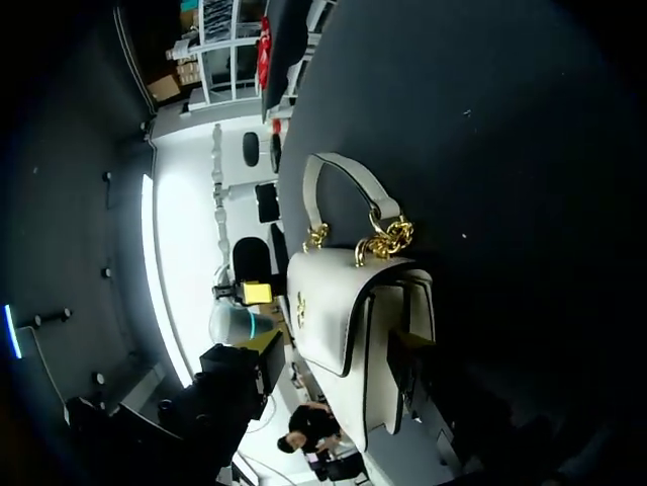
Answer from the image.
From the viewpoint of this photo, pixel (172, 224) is two thousand three hundred thirty-six millimetres away.
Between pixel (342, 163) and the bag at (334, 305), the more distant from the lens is pixel (342, 163).
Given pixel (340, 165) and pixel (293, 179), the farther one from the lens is pixel (293, 179).
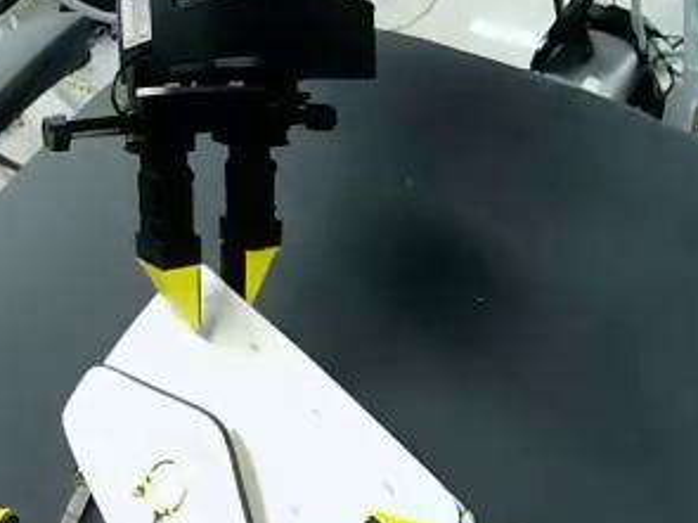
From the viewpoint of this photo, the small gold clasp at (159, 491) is one hundred ninety-eight millimetres away.
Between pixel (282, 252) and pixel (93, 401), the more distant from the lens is pixel (282, 252).
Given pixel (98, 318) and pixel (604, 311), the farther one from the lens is pixel (98, 318).
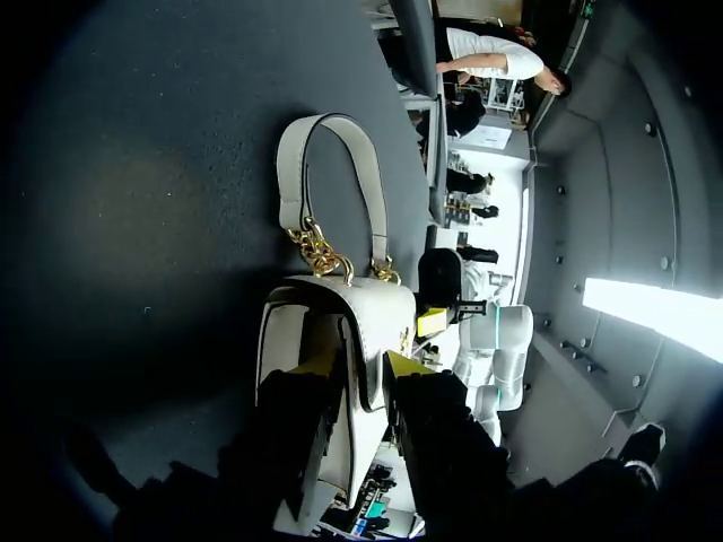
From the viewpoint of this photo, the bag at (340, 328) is one hundred five millimetres away.
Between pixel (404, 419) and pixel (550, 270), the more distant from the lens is pixel (550, 270).
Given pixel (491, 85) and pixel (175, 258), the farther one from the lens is pixel (491, 85).
